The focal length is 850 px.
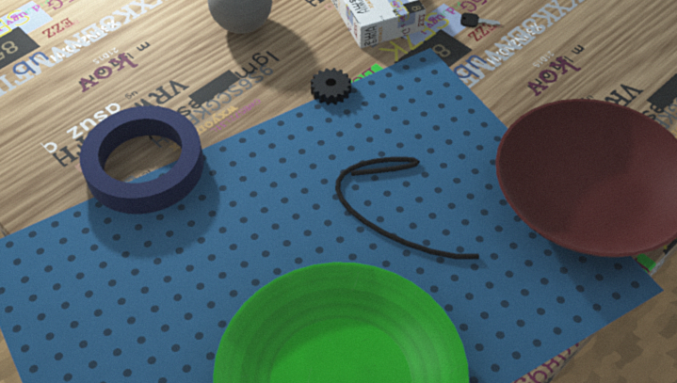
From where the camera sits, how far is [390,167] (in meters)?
0.779

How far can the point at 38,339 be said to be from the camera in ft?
2.237

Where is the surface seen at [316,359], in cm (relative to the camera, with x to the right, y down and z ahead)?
(-1.7, 13.1, 66.6)

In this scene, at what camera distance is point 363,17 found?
2.838 feet

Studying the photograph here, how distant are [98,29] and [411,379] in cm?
50.8

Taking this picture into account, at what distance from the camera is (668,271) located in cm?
155.9

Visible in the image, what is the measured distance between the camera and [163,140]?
2.649ft

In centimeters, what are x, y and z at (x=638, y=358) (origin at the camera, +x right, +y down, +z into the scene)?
(51.3, 28.5, 145.6)

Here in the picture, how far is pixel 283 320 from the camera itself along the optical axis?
0.680 metres

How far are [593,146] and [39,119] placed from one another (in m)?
0.530

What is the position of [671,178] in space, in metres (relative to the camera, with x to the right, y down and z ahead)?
(0.294, -0.012, 0.751)

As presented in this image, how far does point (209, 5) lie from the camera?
86.4cm

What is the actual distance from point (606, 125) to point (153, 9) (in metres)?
0.488

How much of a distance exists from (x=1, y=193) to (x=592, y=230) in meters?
0.529

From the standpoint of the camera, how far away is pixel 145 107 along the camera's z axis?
80.0 centimetres

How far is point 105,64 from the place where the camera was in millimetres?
870
